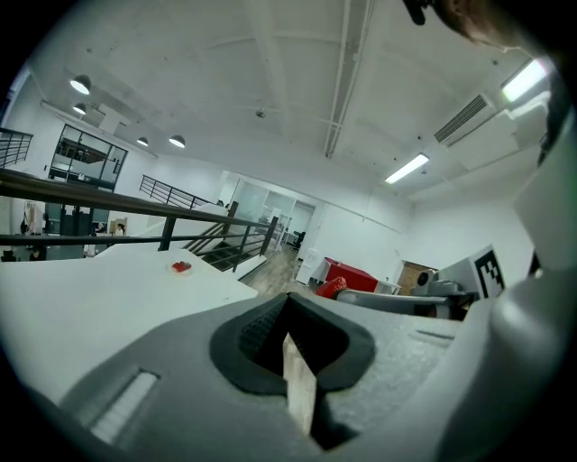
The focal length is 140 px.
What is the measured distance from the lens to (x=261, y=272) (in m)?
3.086

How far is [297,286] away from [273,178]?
3.081 meters

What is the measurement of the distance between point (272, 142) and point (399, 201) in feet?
14.557

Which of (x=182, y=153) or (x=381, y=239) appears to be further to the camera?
(x=182, y=153)

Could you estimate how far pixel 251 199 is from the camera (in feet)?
19.466

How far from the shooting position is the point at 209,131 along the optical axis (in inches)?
160.18

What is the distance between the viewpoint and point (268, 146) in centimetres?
391.8

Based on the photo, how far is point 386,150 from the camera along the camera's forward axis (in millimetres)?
2477

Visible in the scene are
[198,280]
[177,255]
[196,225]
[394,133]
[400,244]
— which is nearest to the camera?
[198,280]

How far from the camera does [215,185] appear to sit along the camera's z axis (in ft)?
14.324

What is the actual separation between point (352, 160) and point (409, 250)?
3.134 m

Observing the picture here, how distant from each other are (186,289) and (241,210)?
229.44 inches

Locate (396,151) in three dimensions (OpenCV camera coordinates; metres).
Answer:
(2.403, -1.736, 2.323)

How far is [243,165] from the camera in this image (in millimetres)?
4019

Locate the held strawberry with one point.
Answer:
(331,288)

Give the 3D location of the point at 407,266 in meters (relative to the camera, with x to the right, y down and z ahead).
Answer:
(3.482, 1.107, 3.146)

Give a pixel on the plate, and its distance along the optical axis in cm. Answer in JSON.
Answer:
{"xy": [181, 268], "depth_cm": 59.5}

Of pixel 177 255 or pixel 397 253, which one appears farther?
pixel 397 253

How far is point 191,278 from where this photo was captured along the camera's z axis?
0.592m
